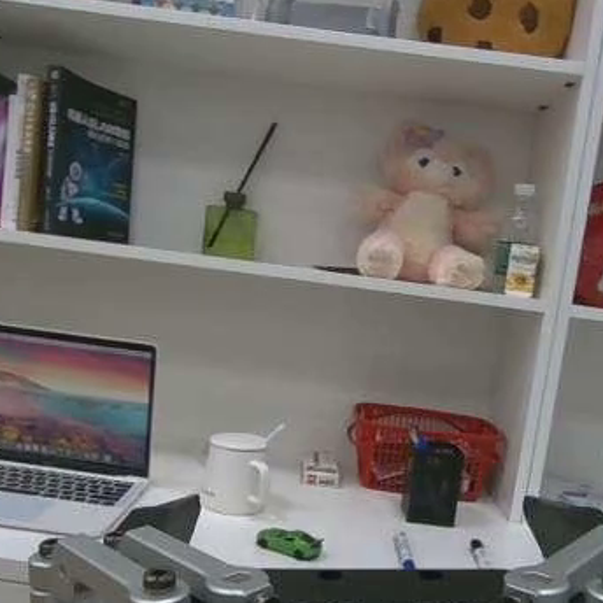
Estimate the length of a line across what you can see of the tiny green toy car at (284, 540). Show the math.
True size: about 7.7 cm
Opposite edges: (260, 532), (320, 552)
Apparent size = sqrt((320 - 260)^2 + (552 - 532)^2) = 63 px
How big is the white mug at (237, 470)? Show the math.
True size: about 10.9 cm
Opposite edges: (230, 514), (244, 433)
Apparent size = sqrt((244 - 230)^2 + (514 - 433)^2) = 82 px
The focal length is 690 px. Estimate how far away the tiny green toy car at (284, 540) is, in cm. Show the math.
Distance = focal length * true size / apparent size = 690 * 7.7 / 63 = 84.3 cm
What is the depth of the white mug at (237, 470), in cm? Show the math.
Distance = focal length * true size / apparent size = 690 * 10.9 / 82 = 91.7 cm
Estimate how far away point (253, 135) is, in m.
1.190
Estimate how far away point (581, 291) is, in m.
1.138
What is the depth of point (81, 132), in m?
1.073
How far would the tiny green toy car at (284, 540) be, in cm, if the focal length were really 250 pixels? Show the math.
Distance = focal length * true size / apparent size = 250 * 7.7 / 63 = 30.6 cm
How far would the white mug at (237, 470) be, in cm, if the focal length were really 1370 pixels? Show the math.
Distance = focal length * true size / apparent size = 1370 * 10.9 / 82 = 182.1 cm
